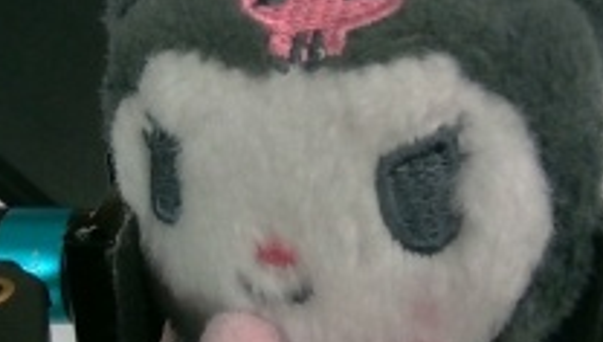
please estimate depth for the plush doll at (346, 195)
2 in
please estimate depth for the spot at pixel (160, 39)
2 in
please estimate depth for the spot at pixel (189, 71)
2 in
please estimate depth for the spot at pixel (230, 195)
2 in
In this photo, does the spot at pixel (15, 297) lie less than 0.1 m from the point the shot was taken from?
yes
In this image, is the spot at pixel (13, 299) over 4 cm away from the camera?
yes
